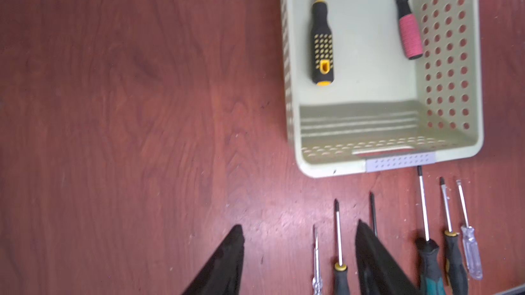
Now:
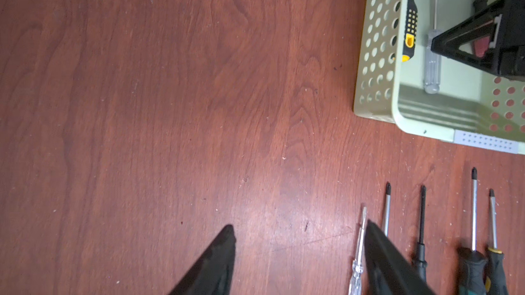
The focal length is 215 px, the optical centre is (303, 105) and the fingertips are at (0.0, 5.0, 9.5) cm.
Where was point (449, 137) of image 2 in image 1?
[361, 168]
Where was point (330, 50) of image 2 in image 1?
[254, 91]
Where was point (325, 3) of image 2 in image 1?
[240, 46]
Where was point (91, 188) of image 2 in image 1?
[44, 283]
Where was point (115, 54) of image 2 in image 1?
[34, 155]
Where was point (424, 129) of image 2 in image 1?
[334, 168]
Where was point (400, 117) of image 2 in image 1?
[305, 166]
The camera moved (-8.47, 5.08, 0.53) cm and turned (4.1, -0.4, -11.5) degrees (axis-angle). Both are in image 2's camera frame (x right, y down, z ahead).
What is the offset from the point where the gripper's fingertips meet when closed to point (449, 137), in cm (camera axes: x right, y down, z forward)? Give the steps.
Same point in image 1: (361, 168)
Lens distortion: small
With the camera's turn undone = (361, 168) rotated by (-4.1, 0.4, 11.5) degrees = (348, 196)
Shift in x = 348 - 449 = -101 px
Pixels from centre = 348 - 303 = 45 px
Depth = (focal length · move right - pixels from centre · move ahead) / shift = (215 · (-8.47) - 45 · 0.53) / (-101) = (-1821.05 - 23.85) / (-101) = -1844.9 / (-101) = 18.3 cm
Right of the camera ≈ 12.5 cm
Down from the camera ≈ 2.5 cm
From the fingertips = (right, down, depth) - fingertips = (12.5, 2.5, 18.3) - (0.0, 5.0, 9.5) = (12.5, -2.5, 8.8) cm
Would closing now pinch that exact spot? no
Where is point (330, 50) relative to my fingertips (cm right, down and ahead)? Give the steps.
Same point in image 1: (254, 91)
Lens distortion: small
With the camera's turn undone = (254, 91) rotated by (-4.1, 0.4, 11.5) degrees = (258, 97)
Shift in x = 258 - 330 = -72 px
Pixels from centre = 258 - 303 = -45 px
Depth = (focal length · move right - pixels from centre · move ahead) / shift = (215 · (-8.47) - (-45) · 0.53) / (-72) = (-1821.05 - (-23.85)) / (-72) = -1797.2 / (-72) = 25.0 cm
Right of the camera ≈ 3.2 cm
Down from the camera ≈ -6.0 cm
From the fingertips = (right, down, depth) - fingertips = (3.2, -6.0, 25.0) - (0.0, 5.0, 9.5) = (3.2, -11.0, 15.5) cm
Would closing now pinch that exact spot? no
